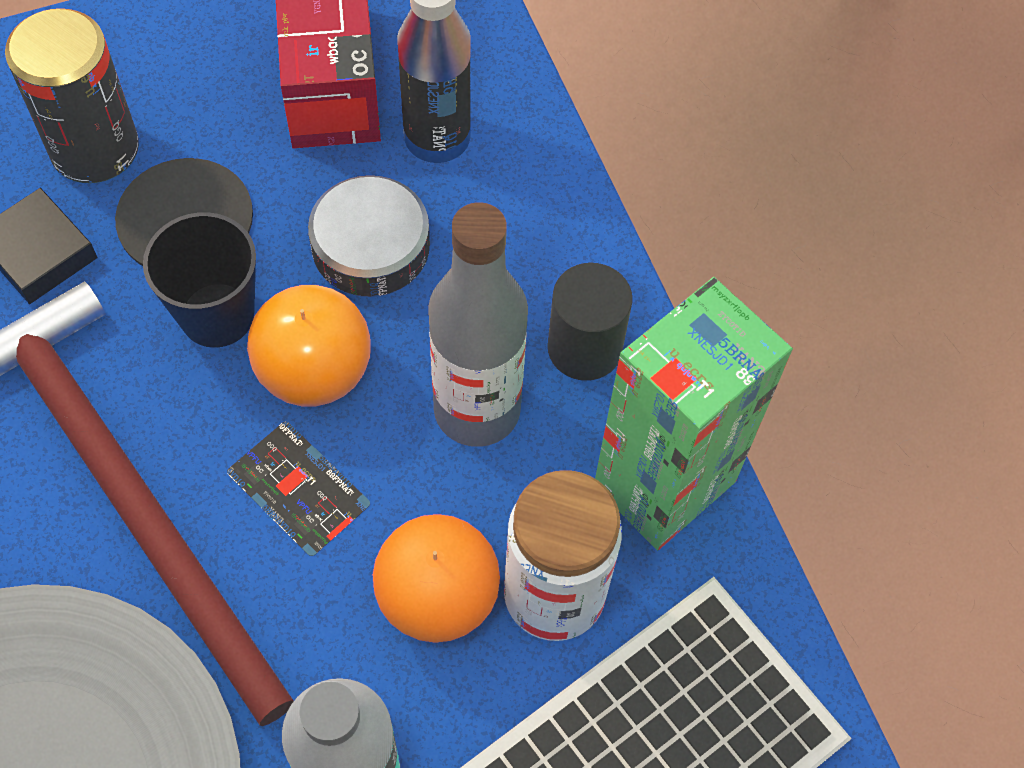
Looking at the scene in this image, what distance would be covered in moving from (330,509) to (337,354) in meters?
0.105

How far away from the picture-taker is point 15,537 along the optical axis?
94.9 centimetres

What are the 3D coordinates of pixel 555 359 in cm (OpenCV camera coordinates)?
(3.0, -1.7, 100.6)

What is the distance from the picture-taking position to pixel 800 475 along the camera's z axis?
181.0 centimetres

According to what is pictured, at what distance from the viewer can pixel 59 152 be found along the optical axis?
1037 mm

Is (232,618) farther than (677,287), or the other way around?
(677,287)

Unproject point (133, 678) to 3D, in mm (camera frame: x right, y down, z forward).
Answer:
(-234, 182, 900)

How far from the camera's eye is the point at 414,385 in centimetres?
100.6

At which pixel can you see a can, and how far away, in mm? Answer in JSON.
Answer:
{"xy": [369, 235], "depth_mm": 1017}

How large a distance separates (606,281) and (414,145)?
0.209m

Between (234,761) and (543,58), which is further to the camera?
(543,58)

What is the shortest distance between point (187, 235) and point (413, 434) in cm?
20.4

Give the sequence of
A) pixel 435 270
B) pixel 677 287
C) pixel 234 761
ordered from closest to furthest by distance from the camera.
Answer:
pixel 234 761, pixel 435 270, pixel 677 287

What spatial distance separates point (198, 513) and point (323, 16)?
36.9 cm

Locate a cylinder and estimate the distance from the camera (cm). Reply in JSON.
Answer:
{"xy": [588, 320], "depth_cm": 94.9}

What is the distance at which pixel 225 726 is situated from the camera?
0.877 meters

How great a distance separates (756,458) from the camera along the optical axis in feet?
5.967

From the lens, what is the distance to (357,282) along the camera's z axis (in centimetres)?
101.4

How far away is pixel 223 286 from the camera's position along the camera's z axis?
3.385 ft
